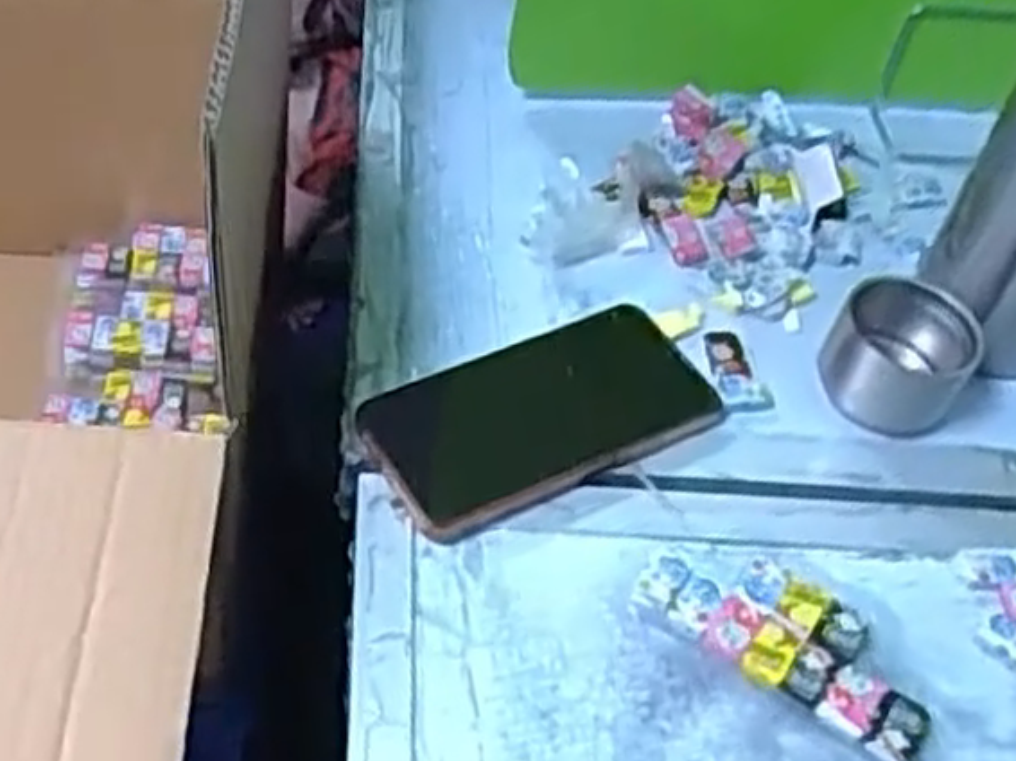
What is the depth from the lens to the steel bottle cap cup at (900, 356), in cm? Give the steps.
Edges: (934, 286), (860, 427)
Real size across the view ≈ 7.7 cm
Size in the image = sqrt((934 - 860)^2 + (427 - 286)^2) = 159 px
Focal length ≈ 1300 px
Distance = focal length * real size / size in the image = 1300 * 7.7 / 159 = 63.0 cm
